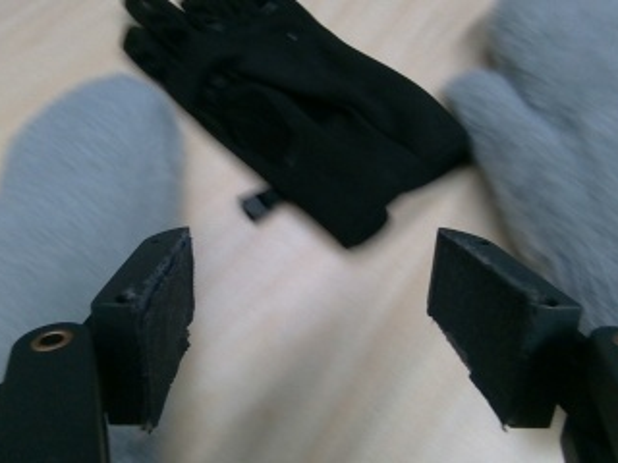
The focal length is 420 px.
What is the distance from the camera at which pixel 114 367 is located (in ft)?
0.218

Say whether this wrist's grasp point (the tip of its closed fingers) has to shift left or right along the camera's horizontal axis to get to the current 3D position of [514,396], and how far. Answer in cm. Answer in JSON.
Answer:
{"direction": "right", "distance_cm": 3.4}

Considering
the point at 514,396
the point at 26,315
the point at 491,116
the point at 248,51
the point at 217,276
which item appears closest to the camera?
the point at 514,396

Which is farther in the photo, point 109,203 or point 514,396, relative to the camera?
point 109,203

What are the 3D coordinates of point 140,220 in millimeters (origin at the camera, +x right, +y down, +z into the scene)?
(-68, -4, 163)

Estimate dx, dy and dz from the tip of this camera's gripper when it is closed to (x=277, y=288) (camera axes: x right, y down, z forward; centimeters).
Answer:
(-1.4, 1.6, 6.2)

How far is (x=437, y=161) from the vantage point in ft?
0.628

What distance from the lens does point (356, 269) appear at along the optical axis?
0.180 m

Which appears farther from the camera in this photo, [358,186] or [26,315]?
[358,186]

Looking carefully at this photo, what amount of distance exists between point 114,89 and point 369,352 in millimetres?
159

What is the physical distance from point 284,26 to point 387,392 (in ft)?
0.646

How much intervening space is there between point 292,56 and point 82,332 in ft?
0.636

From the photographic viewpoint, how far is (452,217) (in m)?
0.193

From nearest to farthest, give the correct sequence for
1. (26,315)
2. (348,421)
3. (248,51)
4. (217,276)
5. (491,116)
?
1. (26,315)
2. (348,421)
3. (217,276)
4. (491,116)
5. (248,51)

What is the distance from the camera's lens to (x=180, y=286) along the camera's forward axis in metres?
0.086

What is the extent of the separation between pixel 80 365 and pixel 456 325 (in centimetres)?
7.3

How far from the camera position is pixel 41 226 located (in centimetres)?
14.8

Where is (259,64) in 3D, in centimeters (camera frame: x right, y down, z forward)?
(-2.6, -8.7, 21.6)

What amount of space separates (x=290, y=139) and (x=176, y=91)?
0.074 m

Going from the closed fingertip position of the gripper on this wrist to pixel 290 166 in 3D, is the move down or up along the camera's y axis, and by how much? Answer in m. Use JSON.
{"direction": "up", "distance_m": 0.036}

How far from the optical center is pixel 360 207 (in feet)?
0.581

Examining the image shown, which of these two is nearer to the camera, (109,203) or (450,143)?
(109,203)

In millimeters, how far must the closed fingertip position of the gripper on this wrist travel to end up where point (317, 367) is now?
65

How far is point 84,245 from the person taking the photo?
0.483 feet

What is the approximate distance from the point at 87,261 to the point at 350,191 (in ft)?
0.350

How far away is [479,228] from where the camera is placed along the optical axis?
0.190 metres

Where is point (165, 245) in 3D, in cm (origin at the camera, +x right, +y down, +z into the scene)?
(-3.1, 0.3, 8.7)
